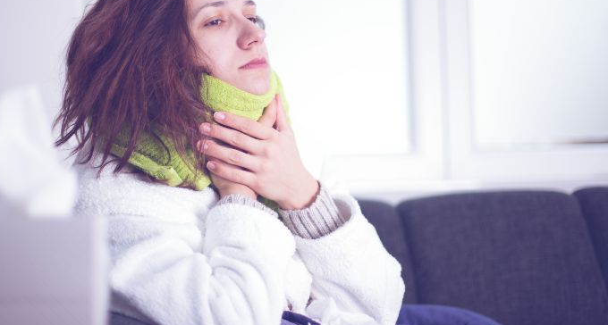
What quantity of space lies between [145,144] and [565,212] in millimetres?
1159

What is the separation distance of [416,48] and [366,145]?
347 millimetres

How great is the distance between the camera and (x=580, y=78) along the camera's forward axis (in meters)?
2.11

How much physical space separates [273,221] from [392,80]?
117 centimetres

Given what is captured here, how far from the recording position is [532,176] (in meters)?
2.00

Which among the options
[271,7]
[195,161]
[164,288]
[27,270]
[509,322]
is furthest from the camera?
[271,7]

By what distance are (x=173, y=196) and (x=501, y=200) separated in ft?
3.25

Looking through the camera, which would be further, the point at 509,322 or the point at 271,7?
the point at 271,7

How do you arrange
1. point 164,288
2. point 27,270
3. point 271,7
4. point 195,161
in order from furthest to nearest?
1. point 271,7
2. point 195,161
3. point 164,288
4. point 27,270

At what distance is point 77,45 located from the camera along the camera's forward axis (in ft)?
3.77

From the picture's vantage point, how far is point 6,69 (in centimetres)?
175

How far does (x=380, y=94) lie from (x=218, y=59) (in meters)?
0.99

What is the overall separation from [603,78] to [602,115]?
125 millimetres

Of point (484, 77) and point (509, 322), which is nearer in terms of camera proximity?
point (509, 322)

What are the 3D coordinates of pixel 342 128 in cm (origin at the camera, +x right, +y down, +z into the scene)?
(12, -11, 203)

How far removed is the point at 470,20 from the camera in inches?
81.0

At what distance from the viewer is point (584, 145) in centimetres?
211

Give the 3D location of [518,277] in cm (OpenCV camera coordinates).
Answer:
(54, 29, 160)

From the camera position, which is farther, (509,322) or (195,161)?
(509,322)

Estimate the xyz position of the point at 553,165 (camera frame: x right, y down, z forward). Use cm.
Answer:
(80, 1, 204)

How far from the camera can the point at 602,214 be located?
1.71m

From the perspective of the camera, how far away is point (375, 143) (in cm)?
205

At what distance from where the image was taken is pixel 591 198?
1.75m
